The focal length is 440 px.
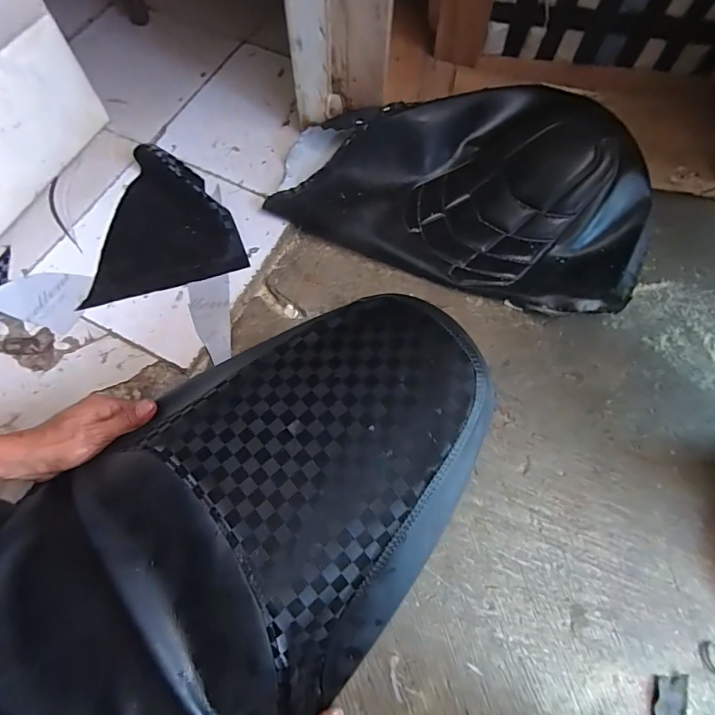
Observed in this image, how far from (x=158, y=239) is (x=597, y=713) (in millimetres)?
784

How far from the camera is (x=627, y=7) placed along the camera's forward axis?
67.9cm

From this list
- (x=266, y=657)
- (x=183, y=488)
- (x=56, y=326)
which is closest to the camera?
(x=266, y=657)

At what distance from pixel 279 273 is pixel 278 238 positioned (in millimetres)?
52

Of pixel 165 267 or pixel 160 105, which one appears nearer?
pixel 165 267

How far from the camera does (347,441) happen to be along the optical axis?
1.224 ft

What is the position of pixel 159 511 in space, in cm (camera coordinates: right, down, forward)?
(-16.6, 12.9, 37.3)

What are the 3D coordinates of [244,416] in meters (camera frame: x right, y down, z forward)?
(-0.100, 0.053, 0.393)

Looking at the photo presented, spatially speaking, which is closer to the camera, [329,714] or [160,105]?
[329,714]

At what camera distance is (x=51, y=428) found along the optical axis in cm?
44.2

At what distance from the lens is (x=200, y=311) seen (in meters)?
0.62

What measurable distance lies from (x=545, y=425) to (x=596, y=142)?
1.366ft

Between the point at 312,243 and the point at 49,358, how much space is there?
1.288 feet

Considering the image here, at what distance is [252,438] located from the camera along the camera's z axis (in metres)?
0.38

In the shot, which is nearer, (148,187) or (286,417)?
(286,417)

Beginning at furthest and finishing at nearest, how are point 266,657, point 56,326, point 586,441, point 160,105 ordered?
point 160,105 > point 56,326 > point 586,441 > point 266,657

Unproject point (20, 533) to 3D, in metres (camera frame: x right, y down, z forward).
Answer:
(-0.325, 0.170, 0.428)

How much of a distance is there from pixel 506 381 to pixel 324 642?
14.46 inches

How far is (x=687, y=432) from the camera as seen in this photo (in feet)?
1.78

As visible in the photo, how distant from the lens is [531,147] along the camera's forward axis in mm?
658

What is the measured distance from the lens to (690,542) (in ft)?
1.63

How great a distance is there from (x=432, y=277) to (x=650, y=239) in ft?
1.08

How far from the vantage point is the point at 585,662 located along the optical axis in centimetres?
45.7
